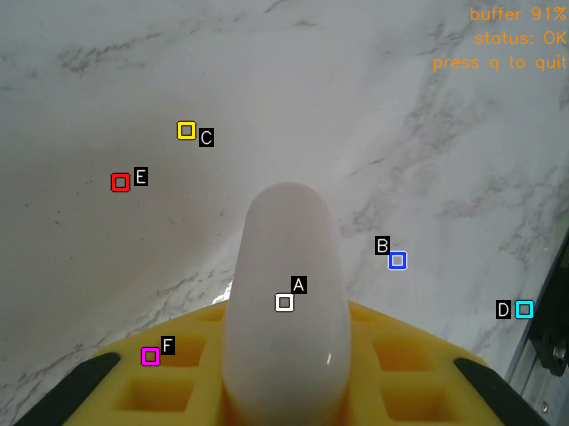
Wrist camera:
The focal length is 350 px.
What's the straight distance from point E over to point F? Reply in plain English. Around 61 mm, point to point.
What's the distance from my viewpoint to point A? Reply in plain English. Close to 60 mm.
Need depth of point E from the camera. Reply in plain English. Point E sits about 106 mm away.
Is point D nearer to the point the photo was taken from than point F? no
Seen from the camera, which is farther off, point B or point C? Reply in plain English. The more distant is point B.
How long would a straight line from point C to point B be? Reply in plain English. I get 125 mm.
